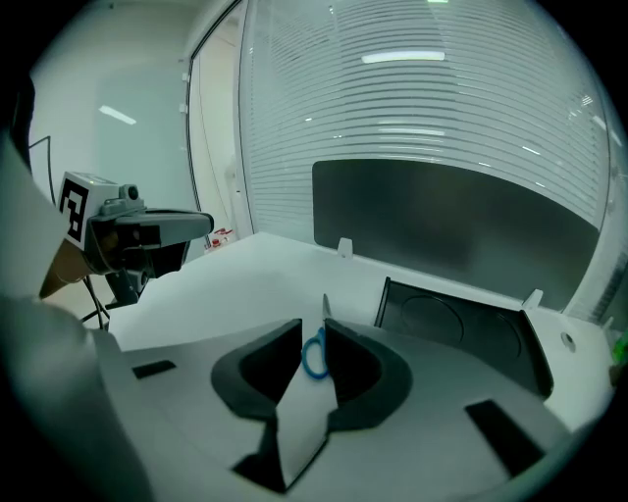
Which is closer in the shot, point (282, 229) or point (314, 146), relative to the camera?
point (314, 146)

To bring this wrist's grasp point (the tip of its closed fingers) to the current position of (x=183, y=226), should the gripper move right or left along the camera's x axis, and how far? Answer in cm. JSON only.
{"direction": "left", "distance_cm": 12.4}

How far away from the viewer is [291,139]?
39.3cm

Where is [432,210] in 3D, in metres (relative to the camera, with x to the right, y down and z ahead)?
(0.240, -0.075, 0.245)

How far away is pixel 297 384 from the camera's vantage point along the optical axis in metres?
0.140

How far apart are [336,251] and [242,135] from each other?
1.956ft

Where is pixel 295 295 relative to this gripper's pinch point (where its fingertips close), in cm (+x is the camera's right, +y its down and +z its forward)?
(-2.7, 4.2, 17.7)

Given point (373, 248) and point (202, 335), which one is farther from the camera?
point (373, 248)

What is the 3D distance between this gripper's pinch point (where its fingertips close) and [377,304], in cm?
19.8

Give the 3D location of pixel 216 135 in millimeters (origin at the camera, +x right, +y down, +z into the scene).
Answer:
(-1029, -1198, 1184)

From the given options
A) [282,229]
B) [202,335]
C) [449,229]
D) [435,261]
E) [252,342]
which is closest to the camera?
[252,342]

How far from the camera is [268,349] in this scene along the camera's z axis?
0.066 m

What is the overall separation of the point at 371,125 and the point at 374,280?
1.184 feet

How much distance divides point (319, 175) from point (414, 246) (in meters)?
0.287

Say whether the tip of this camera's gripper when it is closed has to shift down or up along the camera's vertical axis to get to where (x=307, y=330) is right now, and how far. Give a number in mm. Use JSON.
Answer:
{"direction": "down", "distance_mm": 77}

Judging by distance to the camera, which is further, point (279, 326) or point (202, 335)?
point (202, 335)

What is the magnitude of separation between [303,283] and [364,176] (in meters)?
0.271

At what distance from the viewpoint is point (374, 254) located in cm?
35.8

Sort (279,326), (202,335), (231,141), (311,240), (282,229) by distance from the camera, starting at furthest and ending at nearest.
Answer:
1. (231,141)
2. (282,229)
3. (311,240)
4. (202,335)
5. (279,326)

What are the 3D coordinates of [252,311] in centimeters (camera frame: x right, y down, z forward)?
(-11.0, 11.7, 24.8)

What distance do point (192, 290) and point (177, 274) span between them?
0.137 metres

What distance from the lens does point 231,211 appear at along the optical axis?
5.352 feet

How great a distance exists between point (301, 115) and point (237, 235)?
5.517 ft

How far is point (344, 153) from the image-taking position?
33.5 cm

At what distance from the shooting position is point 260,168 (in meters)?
0.505

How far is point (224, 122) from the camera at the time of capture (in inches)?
46.10

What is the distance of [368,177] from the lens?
0.966 ft
